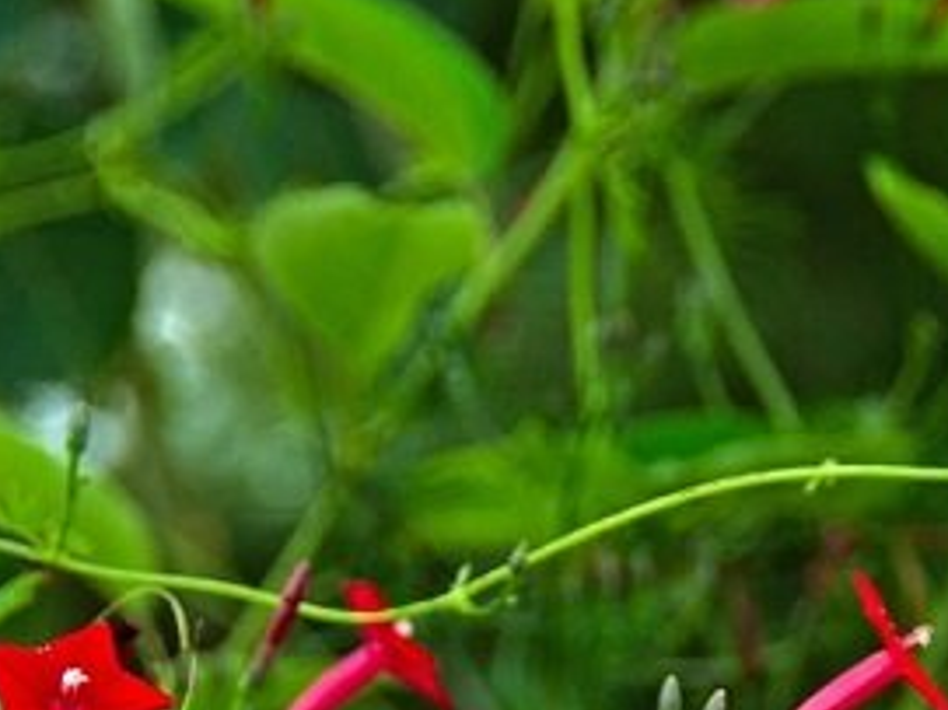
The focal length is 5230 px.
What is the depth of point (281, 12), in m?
0.78
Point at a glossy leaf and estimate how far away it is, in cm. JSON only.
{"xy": [911, 33], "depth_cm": 76.5}
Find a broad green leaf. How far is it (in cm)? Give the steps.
Location: (613, 473)
Edges: (400, 508), (900, 431)
Size in the image = √((900 − 400)² + (508 − 431)²) = 506 px
True size ≈ 7.2 cm
Depth = focal length × true size / size in the image = 5230 × 7.2 / 506 = 74.4 cm
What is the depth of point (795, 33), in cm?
77.7
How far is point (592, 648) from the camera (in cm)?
73.7
